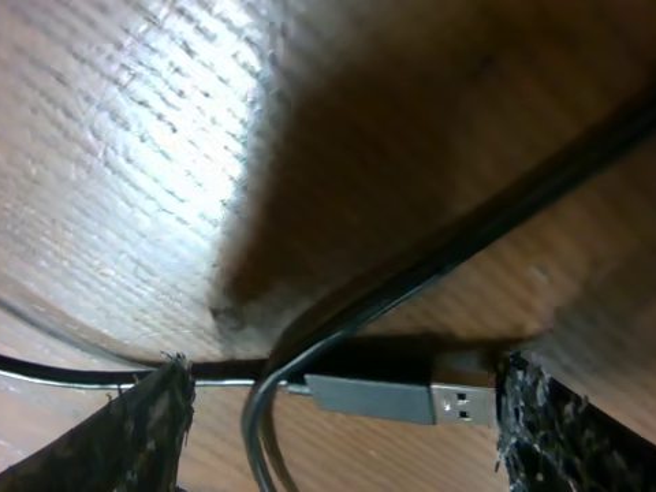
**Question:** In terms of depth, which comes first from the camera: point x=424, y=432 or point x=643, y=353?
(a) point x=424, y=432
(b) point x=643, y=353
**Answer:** (b)

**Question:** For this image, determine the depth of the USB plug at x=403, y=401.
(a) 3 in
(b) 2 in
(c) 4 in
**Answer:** (c)

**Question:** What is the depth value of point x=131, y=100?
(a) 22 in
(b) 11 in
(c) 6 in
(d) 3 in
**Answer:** (d)

